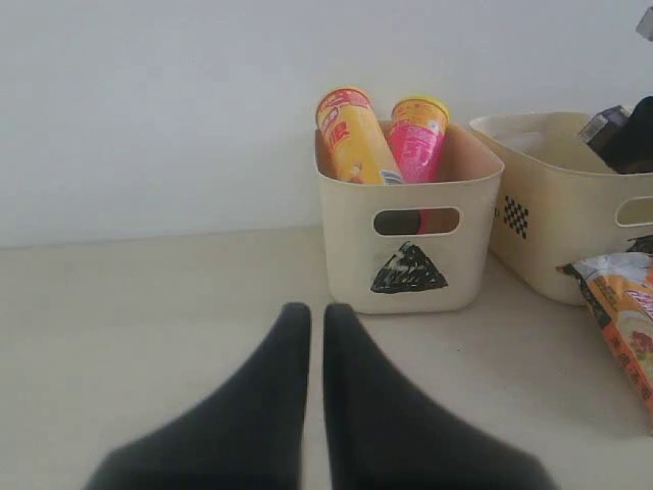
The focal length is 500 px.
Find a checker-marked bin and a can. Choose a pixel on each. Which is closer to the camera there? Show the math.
Checker-marked bin: pixel (380, 273), depth ≈ 47.3 cm
Can: pixel (352, 133), depth ≈ 53.3 cm
Depths: 47.3 < 53.3
Answer: checker-marked bin
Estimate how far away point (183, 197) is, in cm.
66.5
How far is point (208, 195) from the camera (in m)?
0.67
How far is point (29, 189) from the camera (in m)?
0.64
